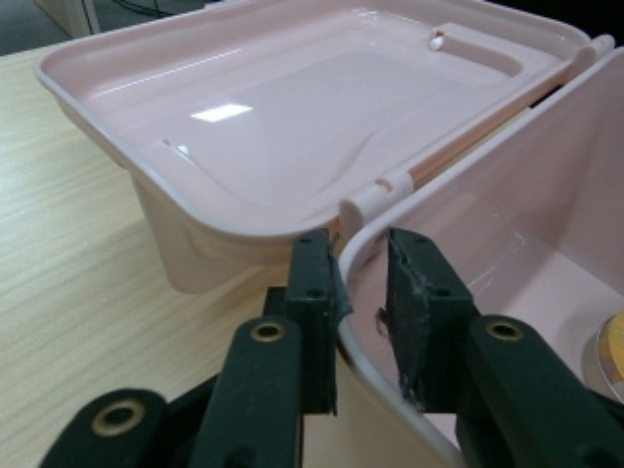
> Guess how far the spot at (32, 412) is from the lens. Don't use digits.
One hundred eighty-four millimetres.
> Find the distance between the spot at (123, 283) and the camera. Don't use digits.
Two hundred twenty-eight millimetres.
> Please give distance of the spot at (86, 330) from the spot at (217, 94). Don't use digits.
One hundred thirty-four millimetres.
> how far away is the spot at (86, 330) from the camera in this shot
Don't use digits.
Two hundred ten millimetres.
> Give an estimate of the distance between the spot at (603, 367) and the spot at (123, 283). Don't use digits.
Two hundred fifty millimetres.
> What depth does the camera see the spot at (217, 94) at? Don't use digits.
Two hundred seventeen millimetres.
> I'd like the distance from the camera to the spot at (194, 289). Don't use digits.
Two hundred twenty-eight millimetres.
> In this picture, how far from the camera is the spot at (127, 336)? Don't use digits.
Two hundred ten millimetres.
